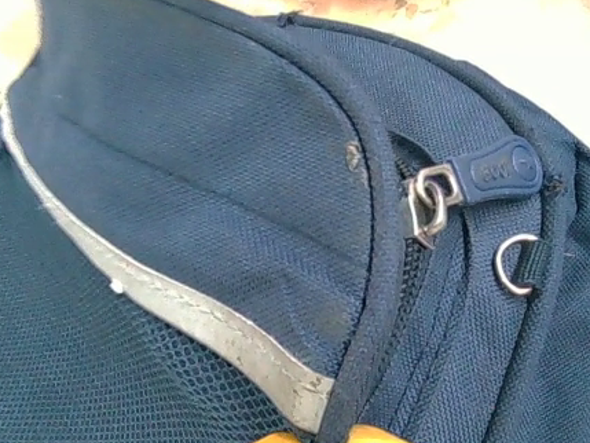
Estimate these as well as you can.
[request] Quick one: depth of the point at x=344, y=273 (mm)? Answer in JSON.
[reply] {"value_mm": 87}
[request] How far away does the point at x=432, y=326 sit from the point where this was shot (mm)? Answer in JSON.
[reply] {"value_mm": 110}
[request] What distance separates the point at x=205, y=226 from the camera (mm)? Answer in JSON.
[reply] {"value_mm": 102}
